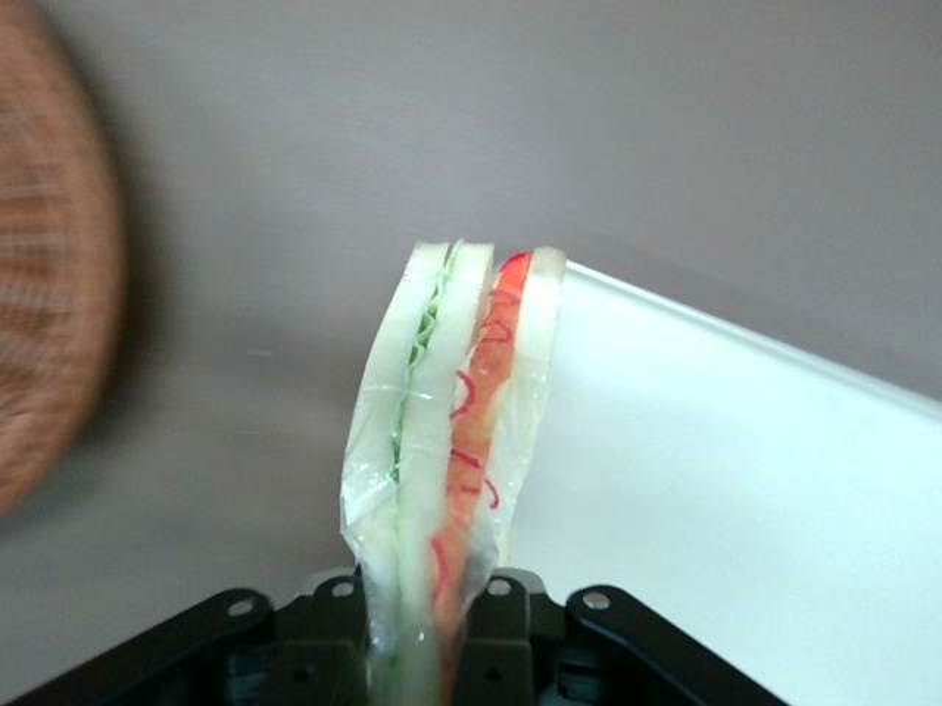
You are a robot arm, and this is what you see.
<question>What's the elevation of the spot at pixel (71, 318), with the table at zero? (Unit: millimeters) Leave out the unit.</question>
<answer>57</answer>
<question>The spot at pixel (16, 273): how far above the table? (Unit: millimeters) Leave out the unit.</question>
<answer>16</answer>
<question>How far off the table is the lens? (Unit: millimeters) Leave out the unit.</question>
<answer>291</answer>
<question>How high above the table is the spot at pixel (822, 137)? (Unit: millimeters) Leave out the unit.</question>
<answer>0</answer>
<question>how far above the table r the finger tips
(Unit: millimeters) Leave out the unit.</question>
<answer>138</answer>
